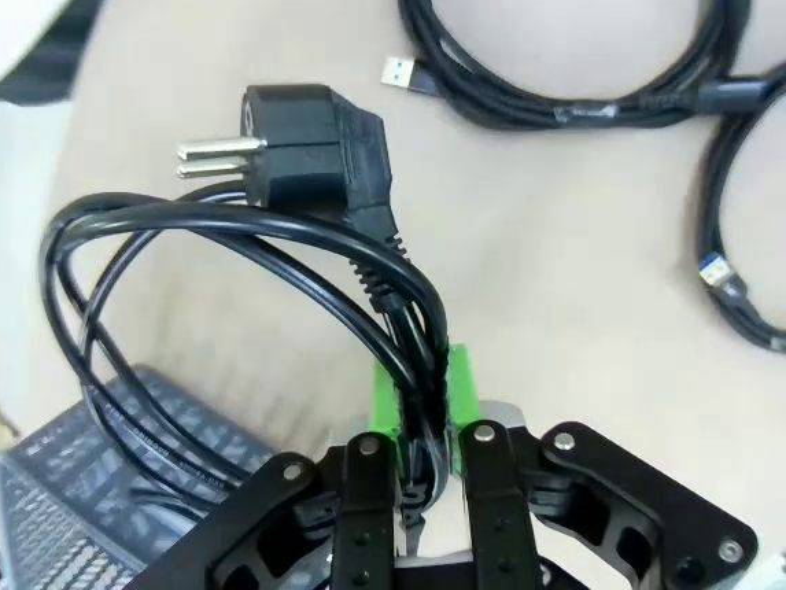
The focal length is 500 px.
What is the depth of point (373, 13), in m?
0.20
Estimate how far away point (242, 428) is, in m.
0.30
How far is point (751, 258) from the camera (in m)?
0.19
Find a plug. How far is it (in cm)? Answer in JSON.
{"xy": [309, 154], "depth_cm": 11.3}
